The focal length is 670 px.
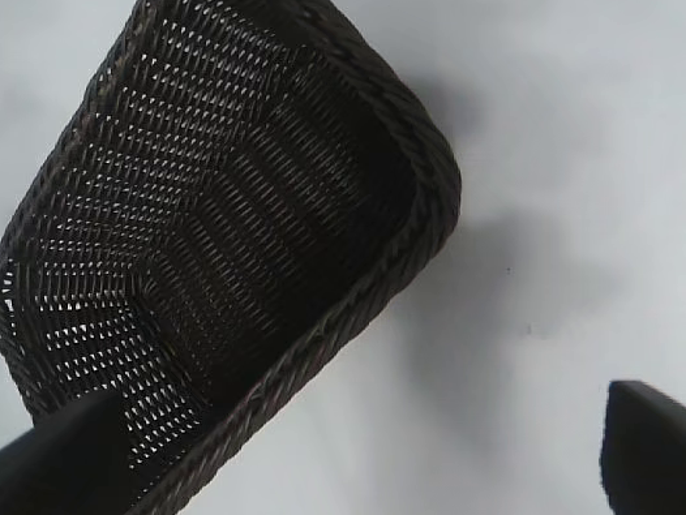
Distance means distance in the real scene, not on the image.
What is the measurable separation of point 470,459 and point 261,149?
215 mm

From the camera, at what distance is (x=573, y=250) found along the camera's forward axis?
32.3 cm

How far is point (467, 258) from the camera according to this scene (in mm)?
350

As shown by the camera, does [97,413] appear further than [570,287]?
No

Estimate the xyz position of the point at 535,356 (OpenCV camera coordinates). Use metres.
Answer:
(0.095, 0.049, 0.328)

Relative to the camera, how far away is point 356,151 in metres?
0.372

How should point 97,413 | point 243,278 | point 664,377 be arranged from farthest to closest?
point 243,278 > point 664,377 > point 97,413

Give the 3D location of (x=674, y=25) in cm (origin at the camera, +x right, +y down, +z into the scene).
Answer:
(15.3, -10.7, 31.0)

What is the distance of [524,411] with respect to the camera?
0.328m

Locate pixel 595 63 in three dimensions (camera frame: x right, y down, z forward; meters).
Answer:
(0.122, -0.094, 0.326)

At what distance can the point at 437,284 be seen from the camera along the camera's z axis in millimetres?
358

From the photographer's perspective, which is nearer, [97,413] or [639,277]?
[97,413]

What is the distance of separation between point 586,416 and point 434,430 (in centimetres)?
7.7

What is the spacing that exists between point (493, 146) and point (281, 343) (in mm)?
164

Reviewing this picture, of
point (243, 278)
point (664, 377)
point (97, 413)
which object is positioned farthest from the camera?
point (243, 278)

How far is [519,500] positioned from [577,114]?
190mm

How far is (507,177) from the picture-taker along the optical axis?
343mm

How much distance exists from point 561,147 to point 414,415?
158 millimetres

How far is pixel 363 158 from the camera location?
14.55 inches

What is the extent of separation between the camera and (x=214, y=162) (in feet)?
1.354

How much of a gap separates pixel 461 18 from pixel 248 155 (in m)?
0.147

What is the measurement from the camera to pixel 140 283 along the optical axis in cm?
44.8
